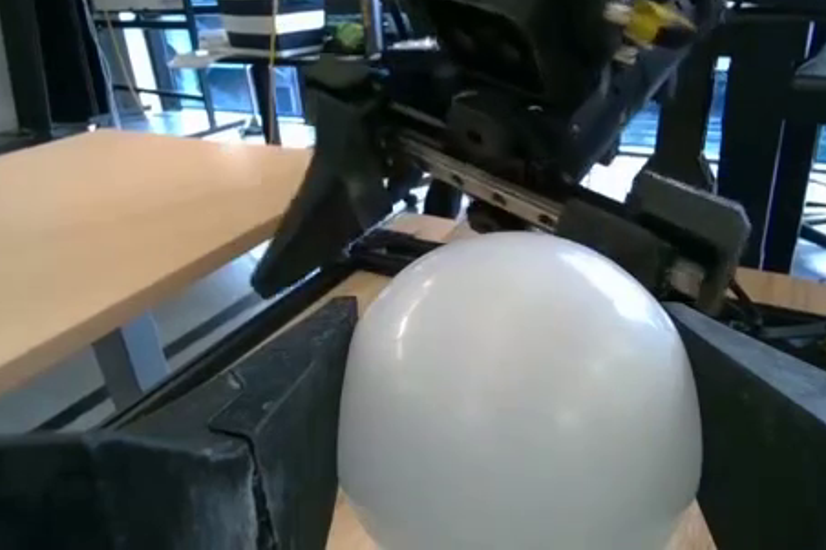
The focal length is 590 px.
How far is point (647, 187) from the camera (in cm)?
18.8
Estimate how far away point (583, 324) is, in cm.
8.3
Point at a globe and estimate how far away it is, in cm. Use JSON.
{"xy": [373, 386], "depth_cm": 8.5}
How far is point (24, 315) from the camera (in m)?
0.504
